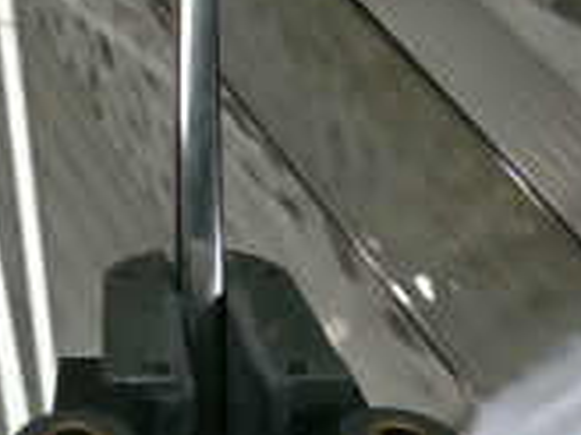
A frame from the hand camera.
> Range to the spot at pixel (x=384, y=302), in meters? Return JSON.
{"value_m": 0.185}
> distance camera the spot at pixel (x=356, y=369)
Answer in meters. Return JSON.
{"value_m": 0.201}
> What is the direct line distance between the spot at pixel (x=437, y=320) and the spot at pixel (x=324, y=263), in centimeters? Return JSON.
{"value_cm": 7.2}
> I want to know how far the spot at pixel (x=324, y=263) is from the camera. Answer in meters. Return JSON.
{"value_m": 0.198}
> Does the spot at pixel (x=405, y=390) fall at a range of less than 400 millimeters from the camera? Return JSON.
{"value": true}
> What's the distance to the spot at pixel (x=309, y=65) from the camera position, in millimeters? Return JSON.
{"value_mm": 265}
